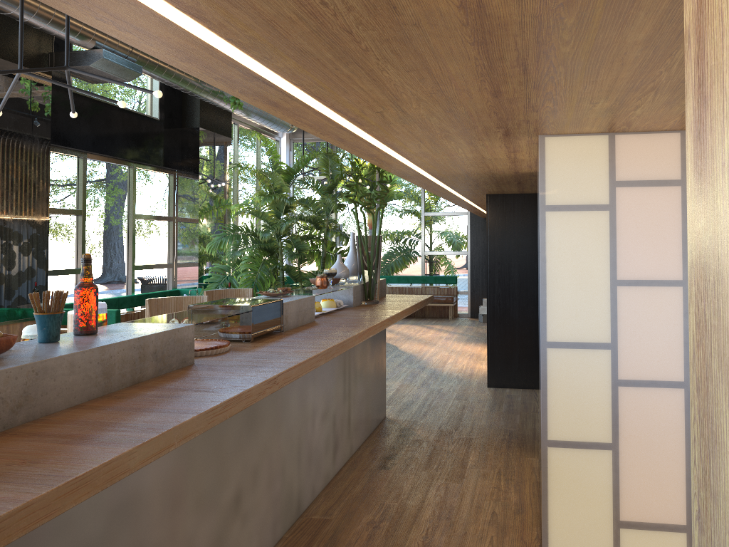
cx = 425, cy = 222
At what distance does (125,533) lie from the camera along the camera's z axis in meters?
2.01

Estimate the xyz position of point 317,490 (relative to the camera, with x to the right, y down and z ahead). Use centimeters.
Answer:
(-64, 160, 378)

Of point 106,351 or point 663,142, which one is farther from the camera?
point 663,142

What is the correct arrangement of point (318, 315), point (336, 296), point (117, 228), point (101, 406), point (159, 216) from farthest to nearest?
point (159, 216) > point (117, 228) > point (336, 296) > point (318, 315) > point (101, 406)

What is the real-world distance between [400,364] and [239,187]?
5.55 metres

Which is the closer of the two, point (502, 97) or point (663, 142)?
point (502, 97)

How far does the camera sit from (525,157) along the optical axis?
3.82m

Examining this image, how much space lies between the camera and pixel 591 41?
164cm

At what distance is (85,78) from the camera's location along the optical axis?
22.8 feet

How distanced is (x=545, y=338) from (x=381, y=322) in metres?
1.08

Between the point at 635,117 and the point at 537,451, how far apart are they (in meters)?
2.86

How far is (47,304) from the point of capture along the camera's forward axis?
2015mm

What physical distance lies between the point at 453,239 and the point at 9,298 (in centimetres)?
841

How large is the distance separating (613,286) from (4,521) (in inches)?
97.9

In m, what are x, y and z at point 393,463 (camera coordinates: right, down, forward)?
(-0.21, 1.65, 4.34)

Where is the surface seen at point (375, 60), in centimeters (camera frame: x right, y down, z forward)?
(-14, -46, 179)

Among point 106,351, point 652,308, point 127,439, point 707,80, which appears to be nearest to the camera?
point 707,80

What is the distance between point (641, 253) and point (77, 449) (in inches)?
94.0

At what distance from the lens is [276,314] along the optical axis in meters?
3.21

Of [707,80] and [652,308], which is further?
[652,308]

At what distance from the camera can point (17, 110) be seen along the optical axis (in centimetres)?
618

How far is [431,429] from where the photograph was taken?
5116mm

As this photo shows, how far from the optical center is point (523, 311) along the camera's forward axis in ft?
21.5
